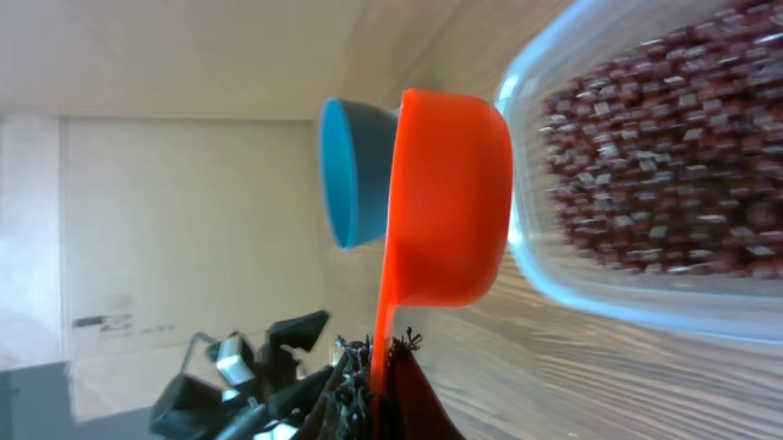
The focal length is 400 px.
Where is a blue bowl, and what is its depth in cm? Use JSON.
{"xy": [357, 132], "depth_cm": 36.8}
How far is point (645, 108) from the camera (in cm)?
15.9
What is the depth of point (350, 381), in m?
0.071
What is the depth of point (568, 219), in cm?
19.9
